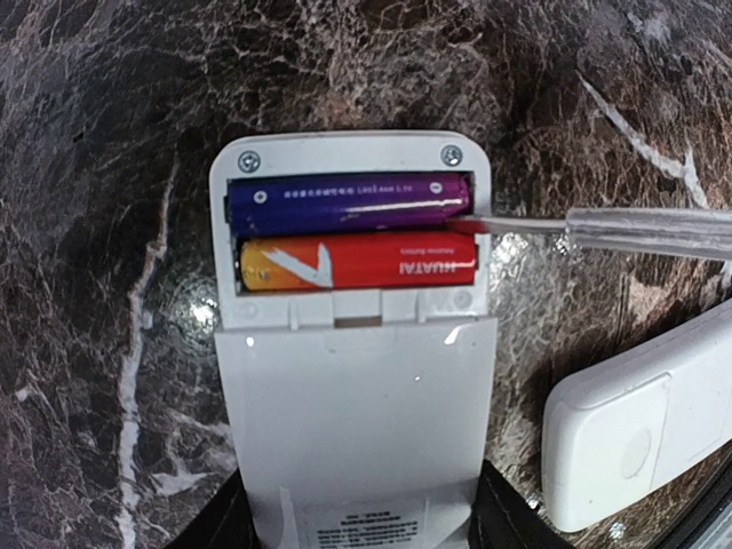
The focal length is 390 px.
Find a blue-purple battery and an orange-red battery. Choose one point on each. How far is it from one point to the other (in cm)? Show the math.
Blue-purple battery: at (349, 203), depth ≈ 6.7 cm
Orange-red battery: at (360, 261), depth ≈ 6.9 cm
Offset across the image ≈ 1.0 cm
Depth offset = 6.9 − 6.7 = 0.2 cm
Straight-line distance = √(offset across the image² + depth offset²) = √(1.0² + 0.2²) = 1.0 cm
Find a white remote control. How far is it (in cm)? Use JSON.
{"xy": [355, 378], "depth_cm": 7.2}
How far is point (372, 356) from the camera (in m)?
0.071
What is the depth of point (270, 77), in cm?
7.4
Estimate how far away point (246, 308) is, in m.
0.069
